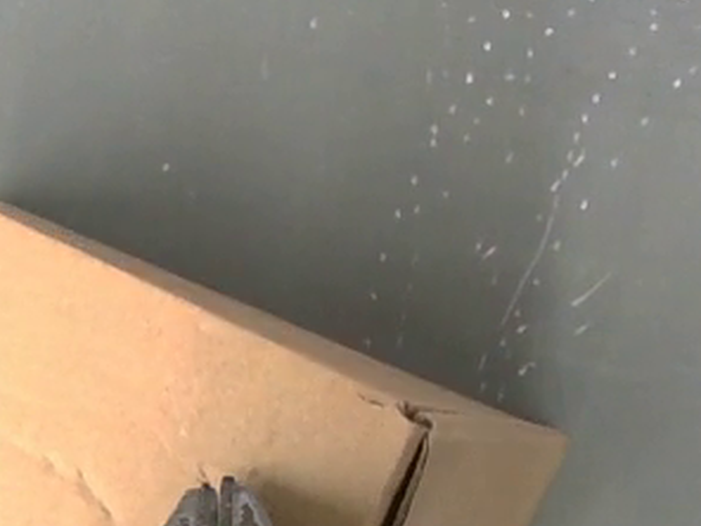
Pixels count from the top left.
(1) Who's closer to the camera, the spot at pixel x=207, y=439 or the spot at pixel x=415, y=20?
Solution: The spot at pixel x=207, y=439.
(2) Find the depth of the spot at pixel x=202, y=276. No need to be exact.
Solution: 36 centimeters.
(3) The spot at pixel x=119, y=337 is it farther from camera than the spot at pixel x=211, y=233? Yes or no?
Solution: No.
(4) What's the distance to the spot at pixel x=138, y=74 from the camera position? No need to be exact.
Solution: 38 centimeters.
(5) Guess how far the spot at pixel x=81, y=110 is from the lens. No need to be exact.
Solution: 39 centimeters.
